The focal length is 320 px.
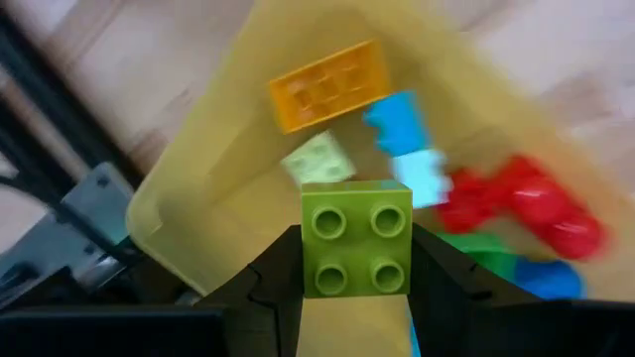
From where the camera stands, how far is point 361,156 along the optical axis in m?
0.21

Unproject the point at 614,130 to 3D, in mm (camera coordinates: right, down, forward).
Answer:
(174, -30, 188)

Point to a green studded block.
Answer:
[354, 252]

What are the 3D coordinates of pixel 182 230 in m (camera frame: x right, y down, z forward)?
(-0.105, 0.037, 0.243)

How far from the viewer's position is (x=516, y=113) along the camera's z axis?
19.4 cm

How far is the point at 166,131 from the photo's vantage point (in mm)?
233

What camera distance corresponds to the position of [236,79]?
214 millimetres

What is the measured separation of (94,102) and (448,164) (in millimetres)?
257

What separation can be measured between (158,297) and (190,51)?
0.16 m

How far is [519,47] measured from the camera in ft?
0.60

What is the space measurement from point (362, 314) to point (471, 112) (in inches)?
6.65

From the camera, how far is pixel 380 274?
0.09 meters

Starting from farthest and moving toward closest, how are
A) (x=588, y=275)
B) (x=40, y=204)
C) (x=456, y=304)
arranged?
1. (x=40, y=204)
2. (x=588, y=275)
3. (x=456, y=304)

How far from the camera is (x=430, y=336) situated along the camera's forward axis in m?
0.08

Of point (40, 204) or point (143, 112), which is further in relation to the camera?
point (40, 204)

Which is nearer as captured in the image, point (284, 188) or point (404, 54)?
point (404, 54)

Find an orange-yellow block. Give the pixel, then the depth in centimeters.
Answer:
(329, 84), 18.0 centimeters

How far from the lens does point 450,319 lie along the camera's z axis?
0.07 meters

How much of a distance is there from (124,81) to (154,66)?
0.03 meters
